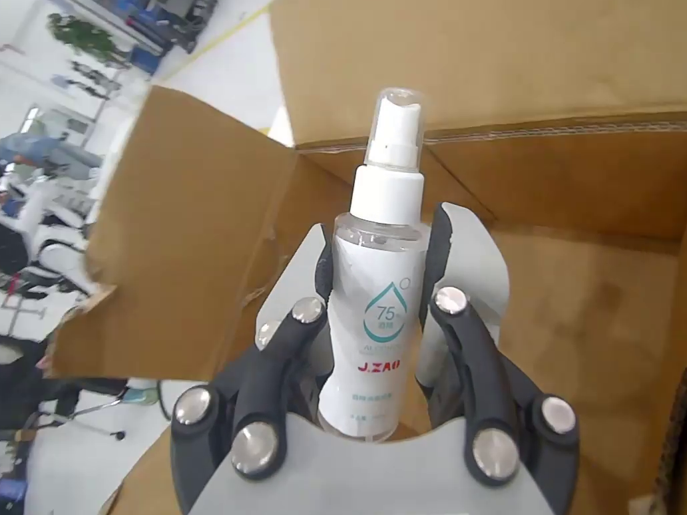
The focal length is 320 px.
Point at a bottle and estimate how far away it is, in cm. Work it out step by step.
Location: (378, 240)
Opposite edges: (333, 258), (422, 270)
Size in pixels = sqrt((422 - 333)^2 + (270 - 258)^2) = 90 px
Physical size: about 3.3 cm
Depth = focal length * physical size / size in pixels = 320 * 3.3 / 90 = 11.7 cm
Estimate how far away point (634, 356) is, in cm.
21.7
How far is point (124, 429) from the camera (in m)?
2.050
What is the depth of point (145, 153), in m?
0.232
